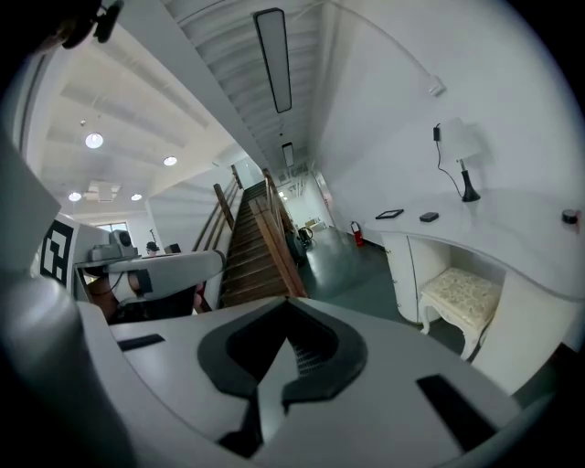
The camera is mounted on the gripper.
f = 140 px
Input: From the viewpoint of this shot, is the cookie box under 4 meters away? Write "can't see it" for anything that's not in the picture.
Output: can't see it
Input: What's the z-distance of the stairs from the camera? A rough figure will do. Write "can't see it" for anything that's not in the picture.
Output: 2.7 meters
